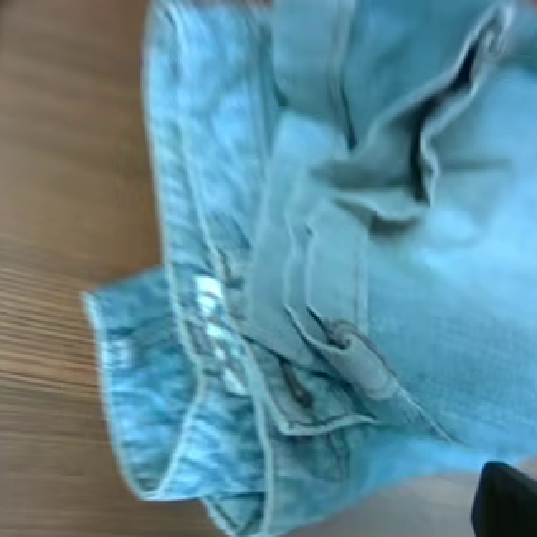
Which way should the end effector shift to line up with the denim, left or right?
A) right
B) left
A
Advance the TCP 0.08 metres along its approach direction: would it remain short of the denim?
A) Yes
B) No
A
